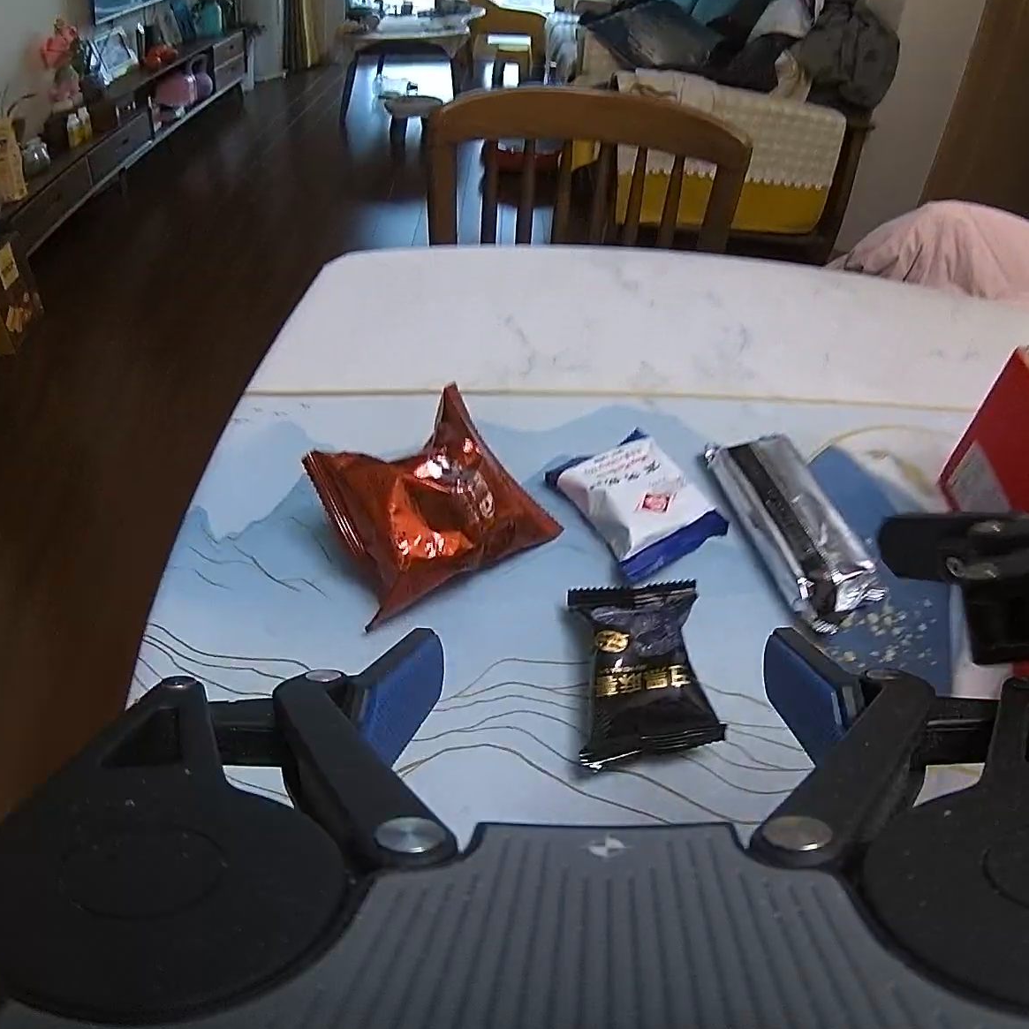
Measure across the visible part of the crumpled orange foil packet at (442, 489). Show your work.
Real size ≈ 7.8 cm
Edges: (342, 540), (499, 462)
Apparent size = sqrt((499 - 342)^2 + (540 - 462)^2) = 175 px
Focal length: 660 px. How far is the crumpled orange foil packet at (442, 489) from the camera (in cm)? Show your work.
Distance from the camera = focal length * real size / apparent size = 660 * 7.8 / 175 = 29.4 cm
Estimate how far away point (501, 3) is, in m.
3.572
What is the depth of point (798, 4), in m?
1.663
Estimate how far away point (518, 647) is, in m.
0.277
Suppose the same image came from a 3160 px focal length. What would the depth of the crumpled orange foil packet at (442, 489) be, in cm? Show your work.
Distance from the camera = focal length * real size / apparent size = 3160 * 7.8 / 175 = 140.8 cm
